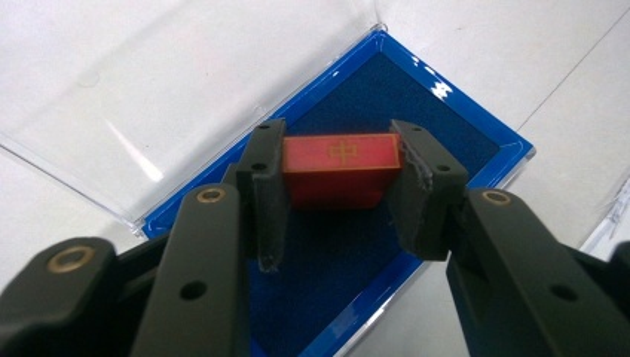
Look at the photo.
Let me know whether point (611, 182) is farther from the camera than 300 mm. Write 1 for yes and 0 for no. 0
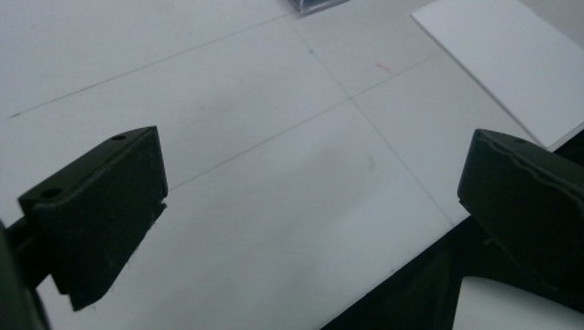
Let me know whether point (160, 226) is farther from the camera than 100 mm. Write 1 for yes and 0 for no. 1
